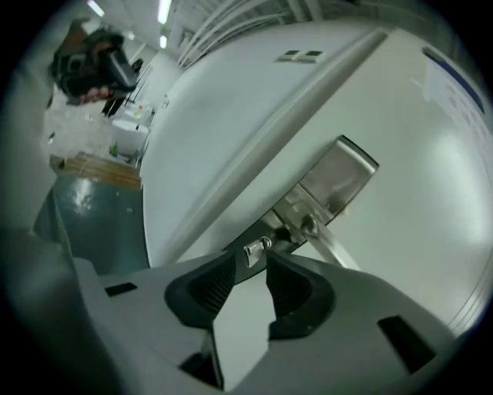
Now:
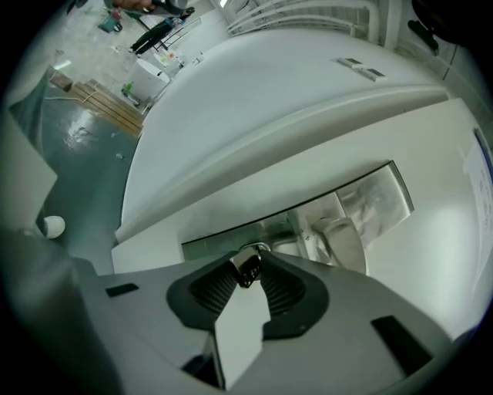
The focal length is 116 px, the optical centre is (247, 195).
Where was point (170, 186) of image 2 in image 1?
[185, 221]
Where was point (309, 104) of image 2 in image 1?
[268, 115]
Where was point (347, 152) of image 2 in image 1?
[302, 148]
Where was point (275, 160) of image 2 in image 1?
[256, 173]
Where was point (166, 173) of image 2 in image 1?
[177, 212]
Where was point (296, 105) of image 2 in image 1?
[259, 120]
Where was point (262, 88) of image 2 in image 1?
[228, 114]
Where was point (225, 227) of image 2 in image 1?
[236, 236]
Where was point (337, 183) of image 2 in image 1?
[301, 175]
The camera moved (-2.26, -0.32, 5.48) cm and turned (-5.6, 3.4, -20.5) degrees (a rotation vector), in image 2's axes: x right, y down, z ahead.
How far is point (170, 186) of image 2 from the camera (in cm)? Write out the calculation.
In image 1: (185, 221)
Lens distortion: too large to triangulate
Depth by eye ≈ 31.0 cm
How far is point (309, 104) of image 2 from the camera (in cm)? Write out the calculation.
In image 1: (268, 115)
Lens distortion: too large to triangulate
Depth by eye ≈ 21.3 cm
